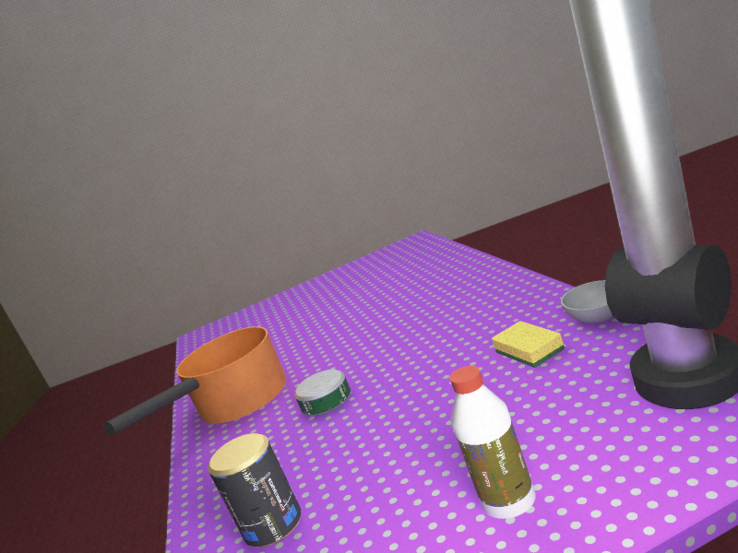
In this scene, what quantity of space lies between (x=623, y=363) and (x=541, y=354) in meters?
0.109

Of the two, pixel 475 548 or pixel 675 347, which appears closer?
pixel 475 548

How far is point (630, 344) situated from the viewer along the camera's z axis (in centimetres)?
84.2

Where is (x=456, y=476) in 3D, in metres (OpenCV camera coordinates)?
(0.100, 0.228, 0.717)

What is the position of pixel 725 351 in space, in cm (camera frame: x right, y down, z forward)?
(39.5, 8.3, 69.5)

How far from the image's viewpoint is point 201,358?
116.7 cm

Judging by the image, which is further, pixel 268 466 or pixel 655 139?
pixel 268 466

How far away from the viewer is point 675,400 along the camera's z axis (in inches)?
26.82

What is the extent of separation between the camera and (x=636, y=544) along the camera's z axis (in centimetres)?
54.6

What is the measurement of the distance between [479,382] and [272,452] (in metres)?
0.269

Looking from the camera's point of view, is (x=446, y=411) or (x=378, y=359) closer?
(x=446, y=411)

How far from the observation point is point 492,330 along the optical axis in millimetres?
1025

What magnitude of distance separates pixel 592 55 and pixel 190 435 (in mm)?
840

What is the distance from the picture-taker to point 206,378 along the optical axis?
1.030 meters

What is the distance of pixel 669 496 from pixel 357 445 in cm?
39.8

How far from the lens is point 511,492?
0.619m

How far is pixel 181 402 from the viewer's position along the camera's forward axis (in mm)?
1210
